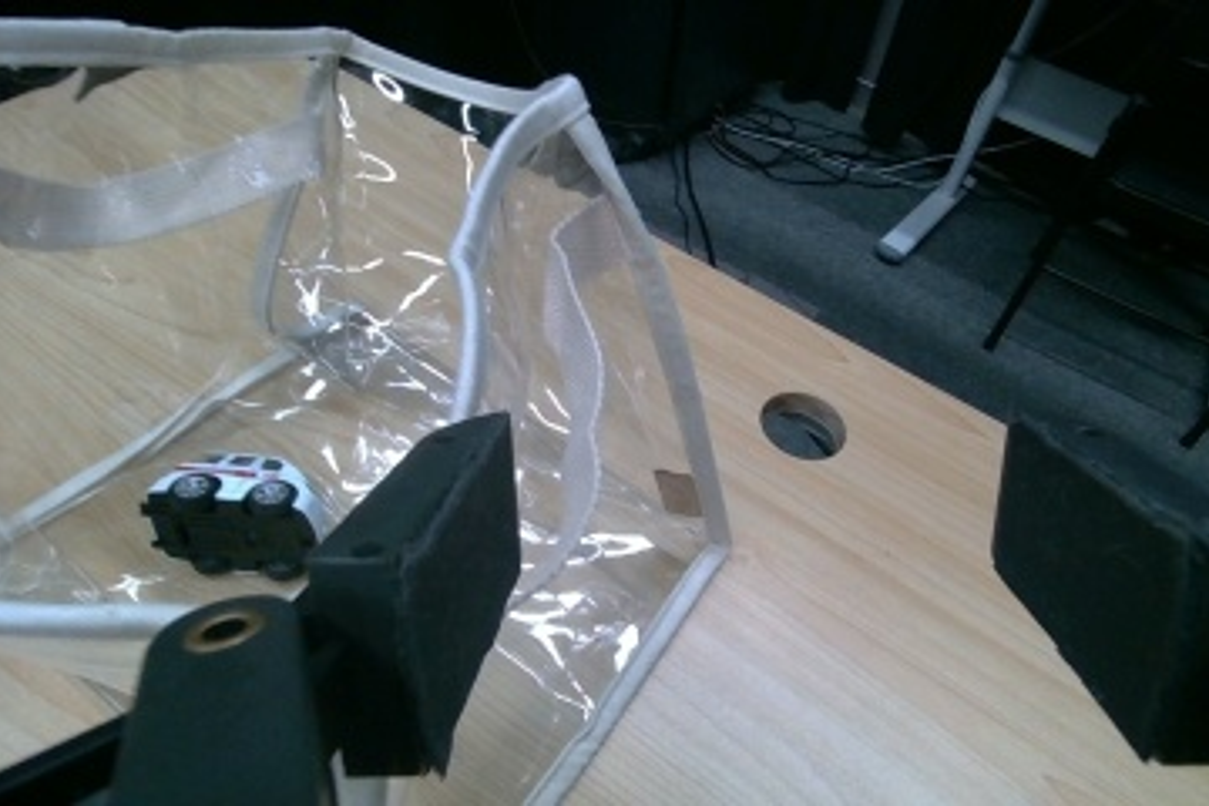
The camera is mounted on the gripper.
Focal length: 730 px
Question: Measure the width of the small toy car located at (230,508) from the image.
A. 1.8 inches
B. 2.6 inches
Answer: A

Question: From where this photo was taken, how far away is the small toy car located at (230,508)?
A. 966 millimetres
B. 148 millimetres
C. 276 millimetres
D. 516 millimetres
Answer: C

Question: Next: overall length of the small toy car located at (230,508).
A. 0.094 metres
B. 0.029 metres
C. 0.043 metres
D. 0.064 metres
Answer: D

